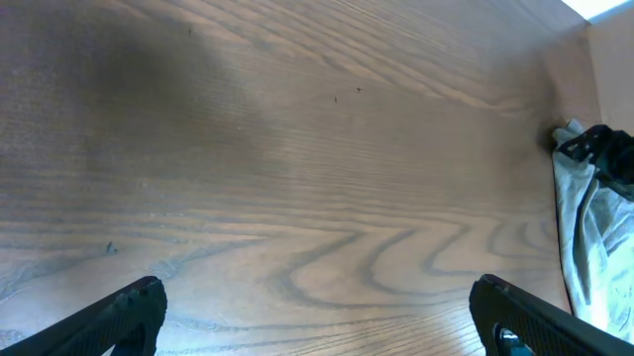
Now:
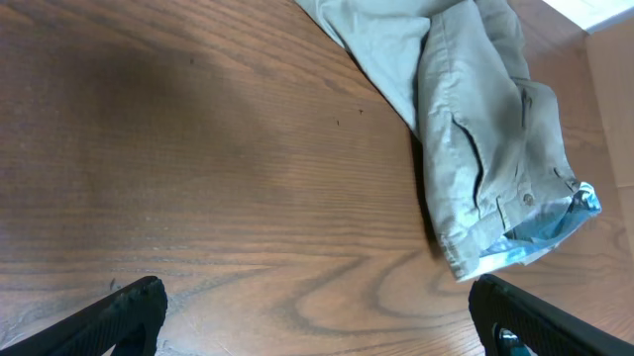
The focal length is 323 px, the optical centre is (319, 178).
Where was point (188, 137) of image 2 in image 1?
[186, 107]
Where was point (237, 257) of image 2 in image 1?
[233, 227]
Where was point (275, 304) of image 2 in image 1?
[270, 274]
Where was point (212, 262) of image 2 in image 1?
[208, 230]
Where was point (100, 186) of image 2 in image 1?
[97, 150]
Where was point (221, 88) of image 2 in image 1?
[219, 60]
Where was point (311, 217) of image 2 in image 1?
[307, 191]
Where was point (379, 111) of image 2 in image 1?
[377, 90]
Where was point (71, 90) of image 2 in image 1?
[69, 54]
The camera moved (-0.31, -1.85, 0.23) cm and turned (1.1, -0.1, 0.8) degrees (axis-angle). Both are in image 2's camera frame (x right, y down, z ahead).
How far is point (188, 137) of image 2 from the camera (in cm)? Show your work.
Match in image 1: (186, 107)
Lens distortion: small
Without the rotation = (186, 107) rotated by (-1.1, 0.1, -0.8) degrees = (186, 115)
Disparity in y = 115 − 137 = -22 px
Pixels from centre = 115 − 178 = -63 px
Depth = (focal length × move down − pixels from centre × move ahead) / disparity = (323 × (-1.85) − (-63) × 0.23) / (-22) = (-597.55 − (-14.49)) / (-22) = -583.06 / (-22) = 26.5 cm
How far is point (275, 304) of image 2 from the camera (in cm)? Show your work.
Match in image 1: (270, 274)
Lens distortion: small
Without the rotation = (270, 274) rotated by (-1.1, 0.1, -0.8) degrees = (272, 281)
Disparity in y = 281 − 304 = -23 px
Pixels from centre = 281 − 178 = 103 px
Depth = (focal length × move down − pixels from centre × move ahead) / disparity = (323 × (-1.85) − 103 × 0.23) / (-23) = (-597.55 − 23.69) / (-23) = -621.24 / (-23) = 27.0 cm
